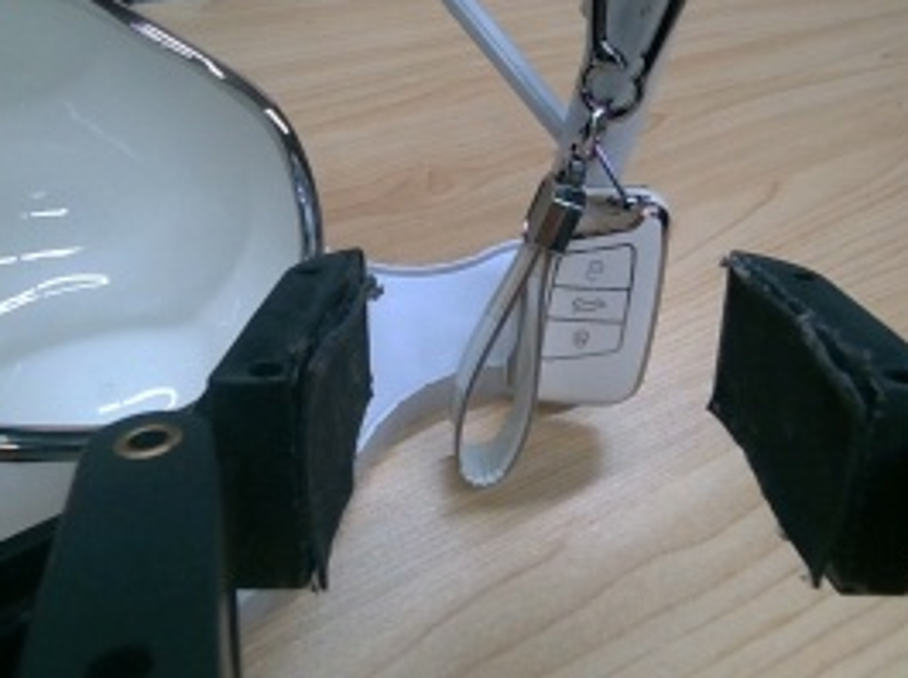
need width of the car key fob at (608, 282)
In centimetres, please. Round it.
3
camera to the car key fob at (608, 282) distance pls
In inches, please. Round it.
8
